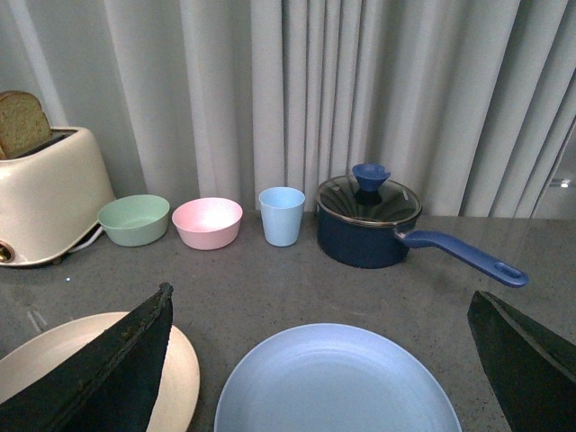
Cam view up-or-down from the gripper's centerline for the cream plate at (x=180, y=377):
Down.
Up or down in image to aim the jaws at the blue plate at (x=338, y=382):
Down.
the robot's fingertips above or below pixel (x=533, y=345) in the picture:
Above.
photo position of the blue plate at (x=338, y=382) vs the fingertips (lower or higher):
Lower.
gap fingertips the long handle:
40.6 centimeters.
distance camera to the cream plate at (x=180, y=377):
36.2 centimeters.
